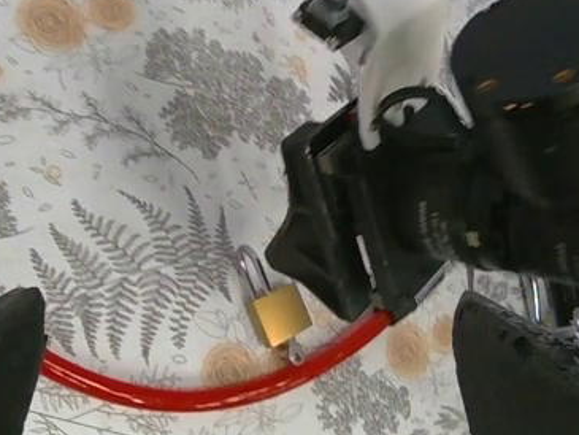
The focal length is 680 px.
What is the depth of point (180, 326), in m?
0.405
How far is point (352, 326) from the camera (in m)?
0.468
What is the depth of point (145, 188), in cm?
41.3
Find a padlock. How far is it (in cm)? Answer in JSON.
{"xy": [279, 313], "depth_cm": 43.0}
